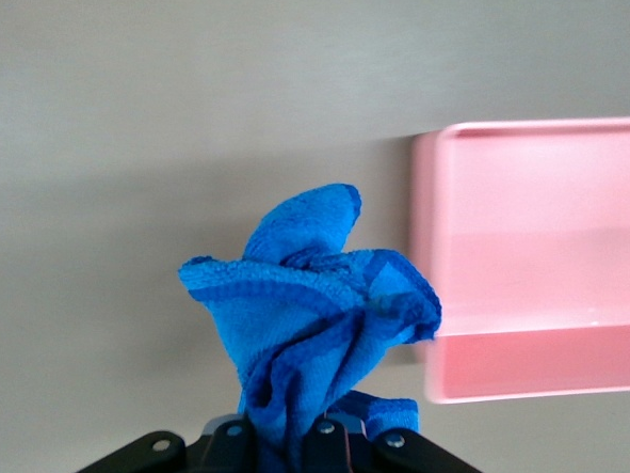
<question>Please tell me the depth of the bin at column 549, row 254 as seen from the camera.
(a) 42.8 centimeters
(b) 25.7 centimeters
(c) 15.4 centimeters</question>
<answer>(a) 42.8 centimeters</answer>
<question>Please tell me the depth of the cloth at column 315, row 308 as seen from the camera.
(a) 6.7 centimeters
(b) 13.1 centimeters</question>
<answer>(b) 13.1 centimeters</answer>
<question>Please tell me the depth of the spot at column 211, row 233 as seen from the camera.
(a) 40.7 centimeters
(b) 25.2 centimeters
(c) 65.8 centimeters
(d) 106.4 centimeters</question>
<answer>(a) 40.7 centimeters</answer>
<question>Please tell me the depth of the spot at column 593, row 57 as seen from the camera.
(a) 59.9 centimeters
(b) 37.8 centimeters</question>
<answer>(b) 37.8 centimeters</answer>
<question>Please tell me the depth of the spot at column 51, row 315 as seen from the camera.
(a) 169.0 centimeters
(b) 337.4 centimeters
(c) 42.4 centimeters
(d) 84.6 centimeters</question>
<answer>(c) 42.4 centimeters</answer>
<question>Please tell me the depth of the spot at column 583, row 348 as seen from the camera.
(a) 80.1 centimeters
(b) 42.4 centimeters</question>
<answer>(b) 42.4 centimeters</answer>
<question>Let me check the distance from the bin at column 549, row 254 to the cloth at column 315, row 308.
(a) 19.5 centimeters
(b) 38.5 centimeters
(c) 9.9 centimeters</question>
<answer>(b) 38.5 centimeters</answer>
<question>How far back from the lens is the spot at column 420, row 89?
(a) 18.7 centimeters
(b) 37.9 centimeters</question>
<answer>(b) 37.9 centimeters</answer>
